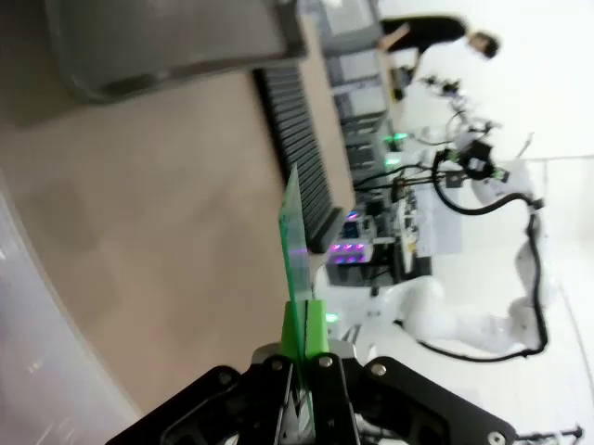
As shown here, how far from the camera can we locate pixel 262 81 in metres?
0.56

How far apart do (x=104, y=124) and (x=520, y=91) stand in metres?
4.18

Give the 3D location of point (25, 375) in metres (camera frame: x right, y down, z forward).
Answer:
(-0.219, 0.120, 0.188)

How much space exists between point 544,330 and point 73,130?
985 millimetres

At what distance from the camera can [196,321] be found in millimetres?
391

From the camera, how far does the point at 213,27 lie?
429 mm

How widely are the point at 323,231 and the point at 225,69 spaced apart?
0.38m

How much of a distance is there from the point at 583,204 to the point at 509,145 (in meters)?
1.39

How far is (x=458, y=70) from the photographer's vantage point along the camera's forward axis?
3.26m

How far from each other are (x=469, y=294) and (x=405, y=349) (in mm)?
1140

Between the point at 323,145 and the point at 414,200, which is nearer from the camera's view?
the point at 323,145

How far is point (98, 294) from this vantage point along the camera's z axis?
0.892 ft

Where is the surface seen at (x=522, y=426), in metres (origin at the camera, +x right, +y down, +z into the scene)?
(1.822, 1.608, 1.922)

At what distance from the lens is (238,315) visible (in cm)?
47.0

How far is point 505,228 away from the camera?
3938mm

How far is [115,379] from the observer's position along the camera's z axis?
273 mm

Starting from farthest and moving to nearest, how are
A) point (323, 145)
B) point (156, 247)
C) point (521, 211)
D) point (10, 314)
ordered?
point (521, 211) → point (323, 145) → point (156, 247) → point (10, 314)

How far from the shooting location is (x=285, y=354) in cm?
11.8

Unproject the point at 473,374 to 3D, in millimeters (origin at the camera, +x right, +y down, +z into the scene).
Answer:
(1645, 1363, 2626)

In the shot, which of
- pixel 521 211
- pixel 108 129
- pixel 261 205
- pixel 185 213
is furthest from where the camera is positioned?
pixel 521 211

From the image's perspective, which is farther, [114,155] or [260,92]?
[260,92]

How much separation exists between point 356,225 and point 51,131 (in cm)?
261.7

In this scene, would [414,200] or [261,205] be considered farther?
[414,200]
